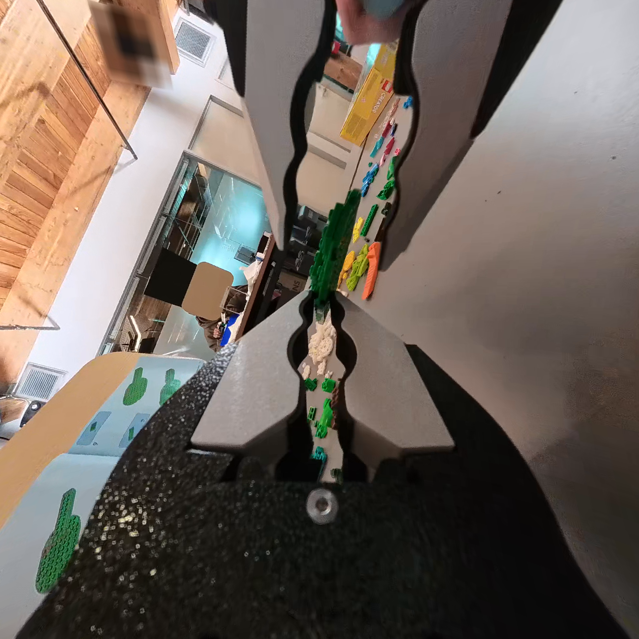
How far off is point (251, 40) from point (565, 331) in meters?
0.16

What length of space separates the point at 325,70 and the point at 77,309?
163.56 inches

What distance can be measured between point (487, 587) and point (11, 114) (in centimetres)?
377.2

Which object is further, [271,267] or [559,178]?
[271,267]

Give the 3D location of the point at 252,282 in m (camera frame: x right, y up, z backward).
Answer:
(-0.488, 0.274, -1.959)

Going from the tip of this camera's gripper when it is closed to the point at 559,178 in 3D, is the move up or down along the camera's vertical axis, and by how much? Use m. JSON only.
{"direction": "up", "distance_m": 0.056}

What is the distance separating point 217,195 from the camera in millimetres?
4064

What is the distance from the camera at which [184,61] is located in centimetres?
383.2

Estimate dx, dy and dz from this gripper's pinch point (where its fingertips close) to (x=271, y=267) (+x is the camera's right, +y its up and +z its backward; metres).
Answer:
(-0.352, 0.365, -1.795)

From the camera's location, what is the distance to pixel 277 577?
0.04 m

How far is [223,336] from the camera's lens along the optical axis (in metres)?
2.18

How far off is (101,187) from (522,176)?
15.235 feet

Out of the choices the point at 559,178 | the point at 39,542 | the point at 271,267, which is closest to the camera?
the point at 559,178

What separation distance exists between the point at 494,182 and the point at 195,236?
447.0 cm

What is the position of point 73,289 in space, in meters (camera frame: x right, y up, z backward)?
(-3.063, 0.371, -3.337)

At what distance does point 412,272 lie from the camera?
23.8 cm

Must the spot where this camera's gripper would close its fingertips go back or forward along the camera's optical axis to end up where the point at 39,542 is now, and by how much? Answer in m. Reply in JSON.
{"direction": "forward", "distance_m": 0.145}

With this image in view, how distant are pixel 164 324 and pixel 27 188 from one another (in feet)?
6.47

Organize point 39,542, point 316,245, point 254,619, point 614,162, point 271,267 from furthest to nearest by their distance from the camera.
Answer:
point 271,267 → point 316,245 → point 39,542 → point 614,162 → point 254,619

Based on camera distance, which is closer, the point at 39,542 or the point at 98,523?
the point at 98,523

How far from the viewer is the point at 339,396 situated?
2.98 inches

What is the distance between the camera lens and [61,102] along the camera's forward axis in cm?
291.6

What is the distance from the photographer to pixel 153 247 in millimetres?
3752

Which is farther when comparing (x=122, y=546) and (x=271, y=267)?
(x=271, y=267)

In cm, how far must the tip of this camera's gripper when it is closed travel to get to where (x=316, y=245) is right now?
53.3

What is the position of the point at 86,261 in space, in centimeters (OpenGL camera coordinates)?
(-294.2, 73.0, -338.8)

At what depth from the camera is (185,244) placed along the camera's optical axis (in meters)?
4.00
